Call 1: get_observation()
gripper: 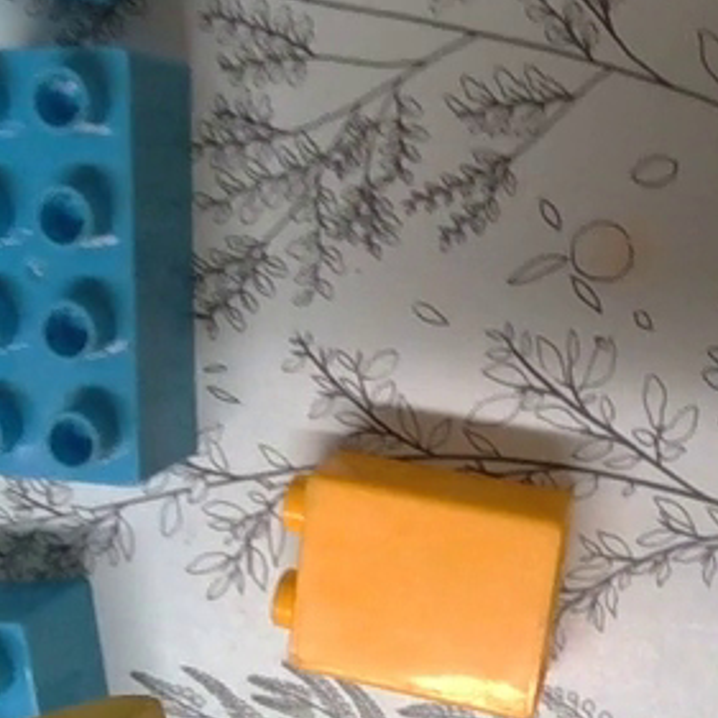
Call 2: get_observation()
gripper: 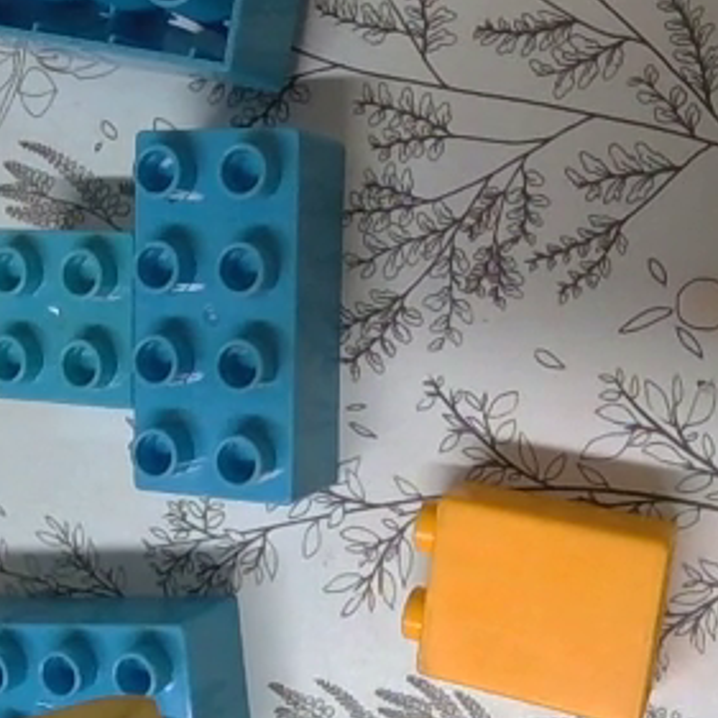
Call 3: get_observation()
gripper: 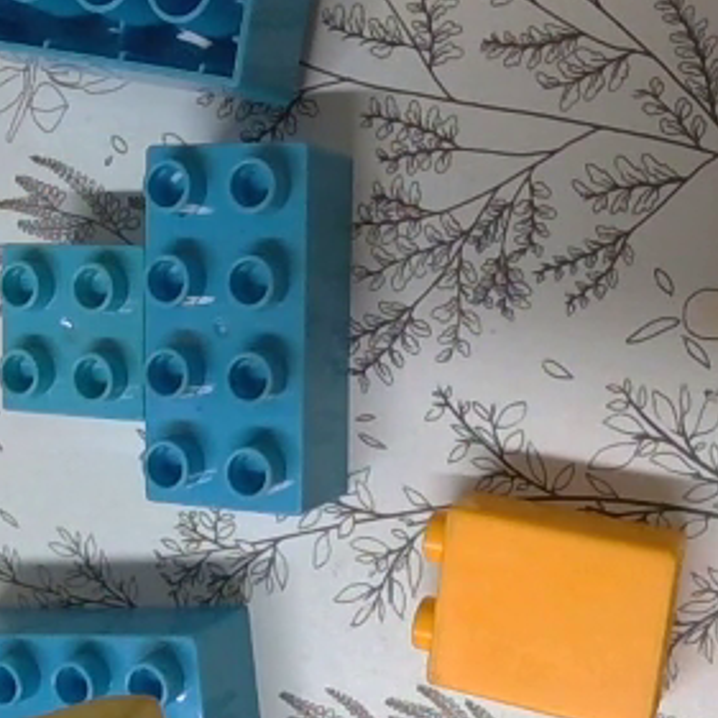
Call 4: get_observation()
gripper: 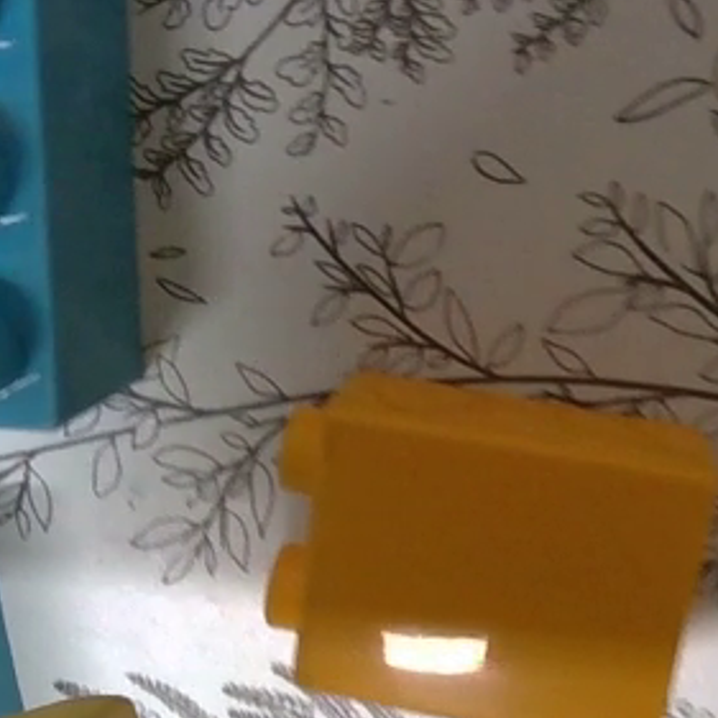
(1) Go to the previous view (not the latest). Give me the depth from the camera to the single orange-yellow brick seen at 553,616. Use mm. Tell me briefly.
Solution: Its depth is about 162 millimeters.
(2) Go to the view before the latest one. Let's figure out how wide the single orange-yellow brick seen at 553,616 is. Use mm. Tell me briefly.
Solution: I'd say 39 millimeters.
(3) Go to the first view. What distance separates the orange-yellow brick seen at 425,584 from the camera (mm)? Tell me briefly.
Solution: About 144 millimeters from the camera.
